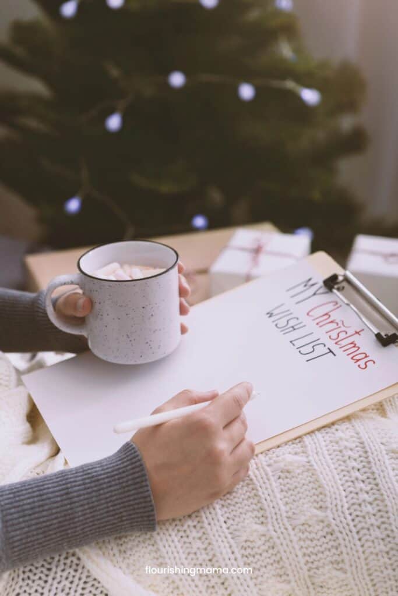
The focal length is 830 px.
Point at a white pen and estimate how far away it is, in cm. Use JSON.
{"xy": [162, 417], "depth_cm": 78.6}
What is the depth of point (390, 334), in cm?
89.5
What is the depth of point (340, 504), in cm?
78.3
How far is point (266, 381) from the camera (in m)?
0.88
